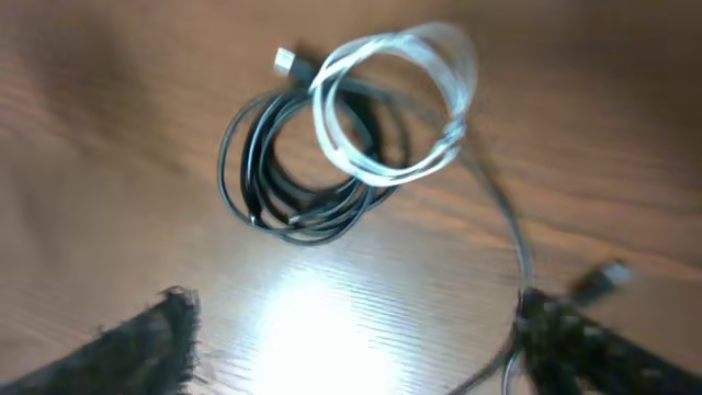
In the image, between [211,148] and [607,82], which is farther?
[211,148]

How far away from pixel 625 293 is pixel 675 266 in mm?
36

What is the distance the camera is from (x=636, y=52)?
237 mm

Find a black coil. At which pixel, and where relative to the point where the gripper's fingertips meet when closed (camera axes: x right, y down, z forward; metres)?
[293, 175], offset (-0.043, -0.052, 0.188)

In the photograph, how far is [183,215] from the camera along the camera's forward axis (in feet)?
0.986

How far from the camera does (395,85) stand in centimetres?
26.6

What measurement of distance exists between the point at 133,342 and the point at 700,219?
323 mm

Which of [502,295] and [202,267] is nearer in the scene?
[502,295]

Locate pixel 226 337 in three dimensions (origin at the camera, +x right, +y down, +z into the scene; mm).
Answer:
(-102, 119, 299)

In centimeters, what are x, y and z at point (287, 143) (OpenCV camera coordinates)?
(-4.7, -4.2, 28.2)

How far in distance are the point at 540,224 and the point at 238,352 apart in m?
0.259

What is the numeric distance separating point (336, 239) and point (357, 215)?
0.088 ft

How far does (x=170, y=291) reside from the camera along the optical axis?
30.6 cm

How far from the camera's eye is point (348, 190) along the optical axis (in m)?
0.272

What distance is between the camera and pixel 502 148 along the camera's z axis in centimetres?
25.5

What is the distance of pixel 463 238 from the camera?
262 millimetres

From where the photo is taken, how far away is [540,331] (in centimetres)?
8.3

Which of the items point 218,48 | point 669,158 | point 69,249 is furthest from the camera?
point 69,249
